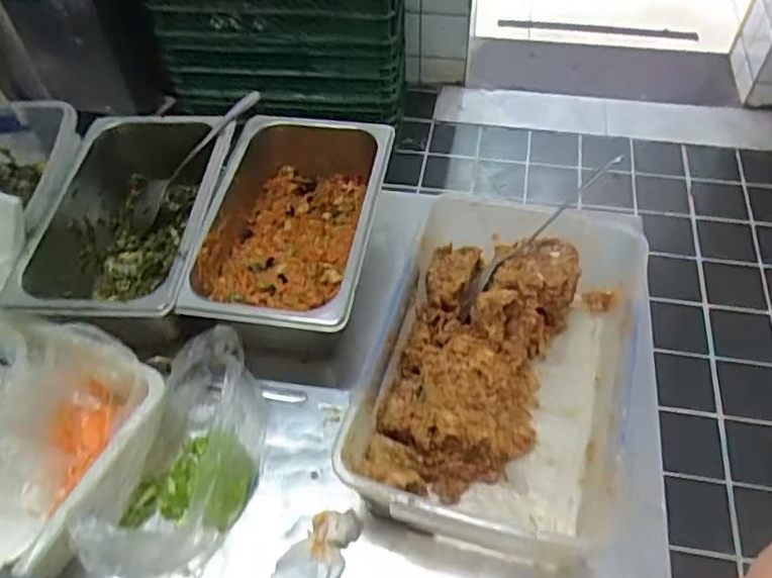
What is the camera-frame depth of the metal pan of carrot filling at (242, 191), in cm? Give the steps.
Opposite edges: (309, 118), (257, 324)
Real size across the line of sight ≈ 21.0 cm
Apparent size = √((309 − 257)² + (324 − 118)²) = 212 px
Focal length ≈ 660 px
Distance from the camera = focal length × real size ÷ apparent size = 660 × 21.0 ÷ 212 = 65.4 cm
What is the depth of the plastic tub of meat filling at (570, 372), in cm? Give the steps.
Opposite edges: (512, 203), (465, 540)
Real size across the line of sight ≈ 29.3 cm
Apparent size = √((512 − 465)² + (540 − 203)²) = 340 px
Distance from the camera = focal length × real size ÷ apparent size = 660 × 29.3 ÷ 340 = 56.9 cm
